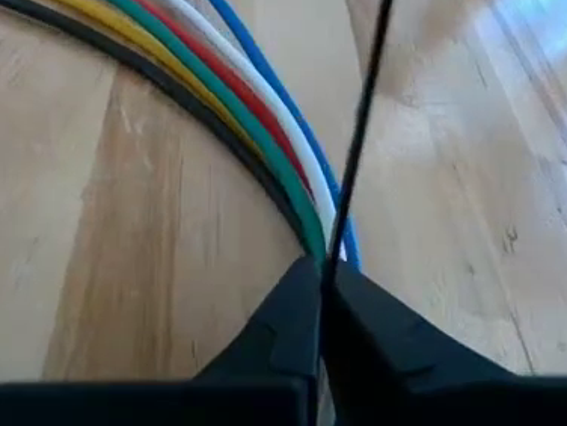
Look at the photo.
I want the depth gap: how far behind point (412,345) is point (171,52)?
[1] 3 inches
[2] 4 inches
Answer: 2
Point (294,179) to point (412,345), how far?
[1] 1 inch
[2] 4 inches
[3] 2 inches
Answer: 2
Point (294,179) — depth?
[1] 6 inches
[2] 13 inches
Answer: 1
